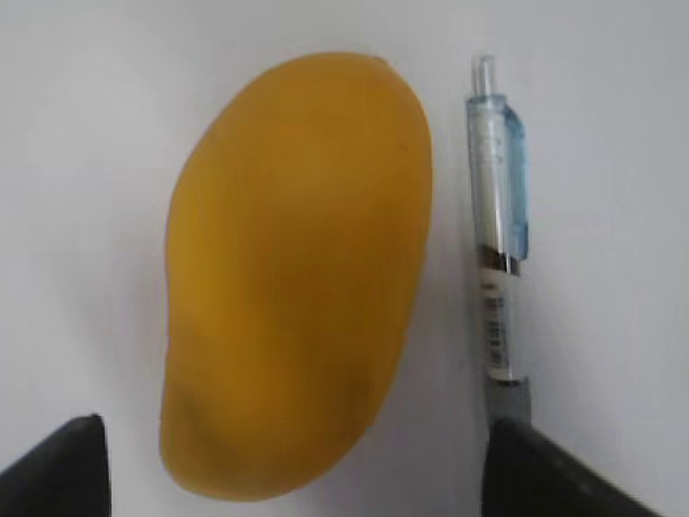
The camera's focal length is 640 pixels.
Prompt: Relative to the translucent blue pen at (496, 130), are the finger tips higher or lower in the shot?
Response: lower

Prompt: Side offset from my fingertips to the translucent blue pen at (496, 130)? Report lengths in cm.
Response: 5.8 to the right

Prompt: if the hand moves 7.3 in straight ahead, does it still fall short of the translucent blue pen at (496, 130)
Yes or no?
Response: no

